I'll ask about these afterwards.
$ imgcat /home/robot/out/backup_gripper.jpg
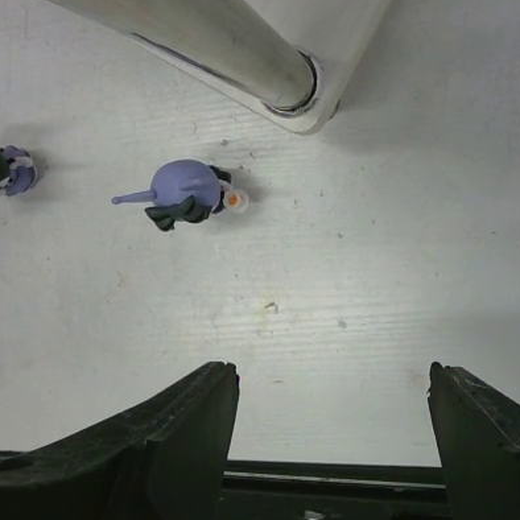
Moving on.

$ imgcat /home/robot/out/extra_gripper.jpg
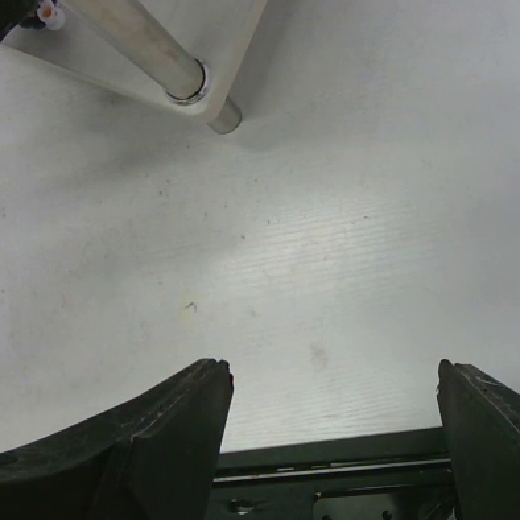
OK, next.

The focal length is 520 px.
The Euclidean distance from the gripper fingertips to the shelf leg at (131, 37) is 18cm.
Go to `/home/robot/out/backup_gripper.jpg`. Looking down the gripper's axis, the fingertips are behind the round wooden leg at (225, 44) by 5cm.
